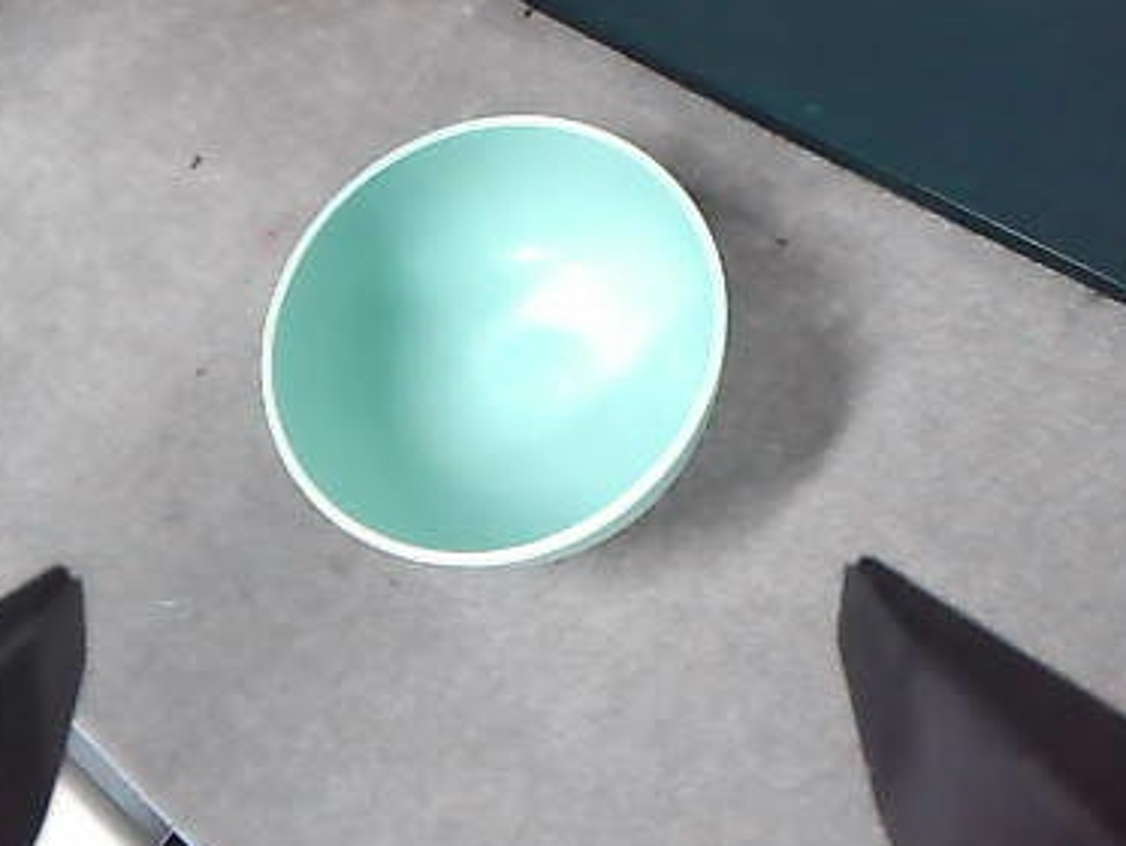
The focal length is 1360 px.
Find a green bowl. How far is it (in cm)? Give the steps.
Position in the image: (493, 330)
Opposite edges: (264, 341), (722, 341)
Size in pixels = 722 − 264 = 458 px
True size ≈ 12.3 cm
Distance from the camera = focal length × true size ÷ size in pixels = 1360 × 12.3 ÷ 458 = 36.5 cm
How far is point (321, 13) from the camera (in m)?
0.47
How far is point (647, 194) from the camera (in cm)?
35.3
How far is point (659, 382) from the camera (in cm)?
36.3
